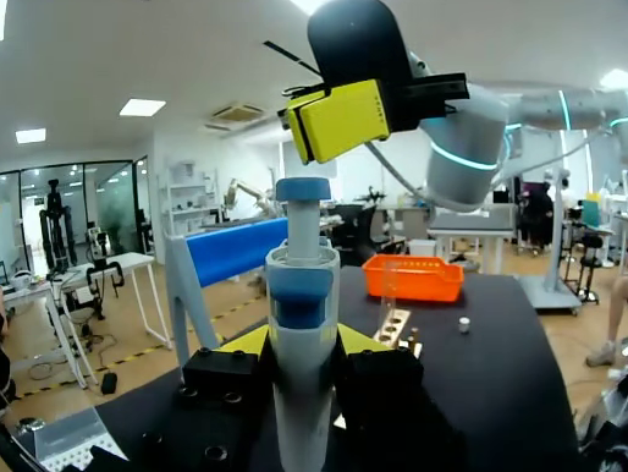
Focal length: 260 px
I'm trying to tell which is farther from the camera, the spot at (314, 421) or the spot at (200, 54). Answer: The spot at (200, 54).
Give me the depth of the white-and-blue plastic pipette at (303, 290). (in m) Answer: About 0.08 m.
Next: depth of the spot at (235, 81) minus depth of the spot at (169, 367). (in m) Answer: About 1.35 m.
